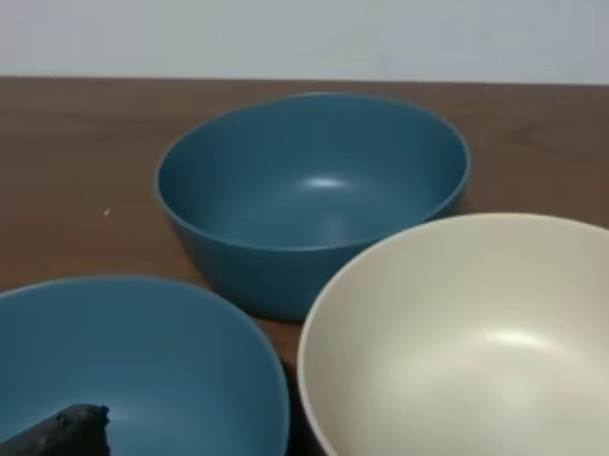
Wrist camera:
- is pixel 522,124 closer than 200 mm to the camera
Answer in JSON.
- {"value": false}
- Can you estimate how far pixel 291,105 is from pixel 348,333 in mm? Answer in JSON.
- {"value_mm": 200}
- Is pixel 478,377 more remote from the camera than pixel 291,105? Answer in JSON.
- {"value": false}
